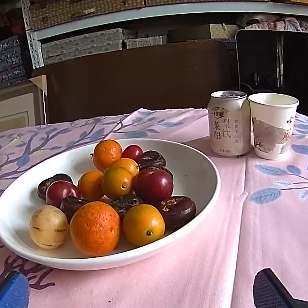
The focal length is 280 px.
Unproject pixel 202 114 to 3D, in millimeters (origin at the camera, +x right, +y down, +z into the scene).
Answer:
(105, -87, 605)

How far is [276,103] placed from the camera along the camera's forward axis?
0.395 metres

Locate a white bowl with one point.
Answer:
(200, 175)

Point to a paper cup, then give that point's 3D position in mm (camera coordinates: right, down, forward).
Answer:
(272, 126), at (160, -42, 361)

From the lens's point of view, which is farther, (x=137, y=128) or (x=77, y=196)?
(x=137, y=128)

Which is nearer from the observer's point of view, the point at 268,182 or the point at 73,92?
the point at 268,182

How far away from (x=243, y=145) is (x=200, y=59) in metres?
0.825

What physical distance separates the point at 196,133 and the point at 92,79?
33.65 inches

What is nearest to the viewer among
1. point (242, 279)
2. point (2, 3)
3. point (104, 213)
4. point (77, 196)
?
point (242, 279)

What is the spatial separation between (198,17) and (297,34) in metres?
0.479

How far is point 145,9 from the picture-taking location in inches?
43.71

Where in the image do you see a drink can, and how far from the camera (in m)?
(228,129), 0.395 m

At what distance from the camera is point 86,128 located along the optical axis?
1.968 ft

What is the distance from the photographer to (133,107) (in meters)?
1.237

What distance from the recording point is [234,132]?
0.395m

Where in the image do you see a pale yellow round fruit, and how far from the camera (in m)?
(48, 227), 0.237 m

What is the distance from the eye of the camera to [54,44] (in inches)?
48.88

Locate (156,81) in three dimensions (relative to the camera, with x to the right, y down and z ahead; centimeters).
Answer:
(1.2, -31.3, 118.8)

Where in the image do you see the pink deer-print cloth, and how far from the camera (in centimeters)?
(300, 248), 21.7 centimeters

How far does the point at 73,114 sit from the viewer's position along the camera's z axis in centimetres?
128.0

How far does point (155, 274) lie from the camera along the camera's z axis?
8.77 inches

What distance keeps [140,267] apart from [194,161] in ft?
0.548
